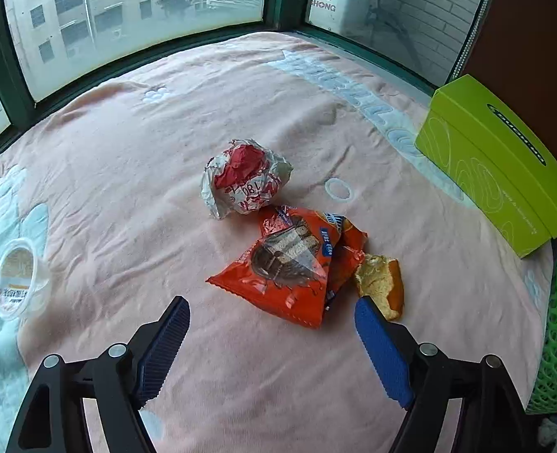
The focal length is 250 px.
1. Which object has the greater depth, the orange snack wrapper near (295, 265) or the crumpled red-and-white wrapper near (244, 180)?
the crumpled red-and-white wrapper
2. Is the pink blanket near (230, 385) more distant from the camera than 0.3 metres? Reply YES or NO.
NO
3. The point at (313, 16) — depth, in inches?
20.3 inches
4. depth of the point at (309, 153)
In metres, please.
0.241 metres
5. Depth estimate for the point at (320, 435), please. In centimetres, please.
11.6 centimetres
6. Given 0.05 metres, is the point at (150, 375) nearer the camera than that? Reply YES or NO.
NO
